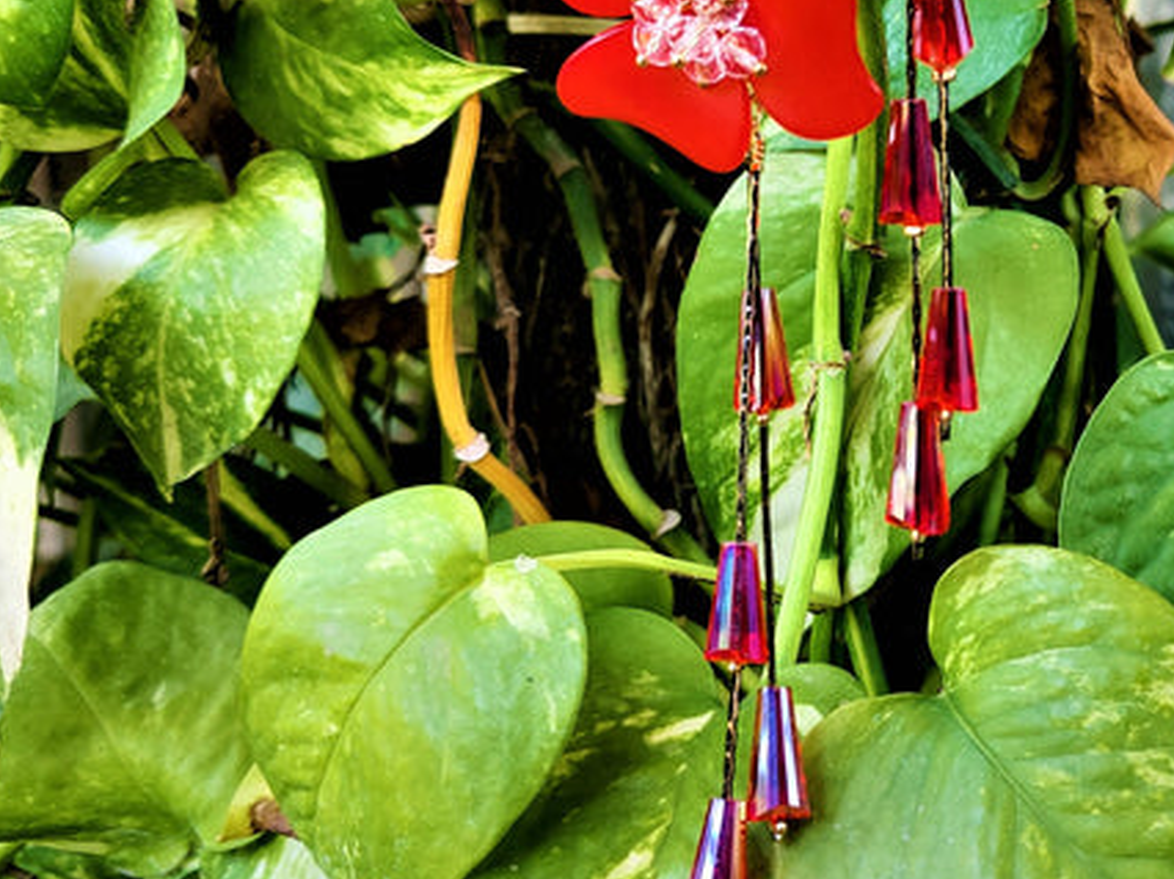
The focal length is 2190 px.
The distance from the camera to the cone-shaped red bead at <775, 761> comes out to 214 mm.
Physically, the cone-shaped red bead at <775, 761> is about 14 mm in length.
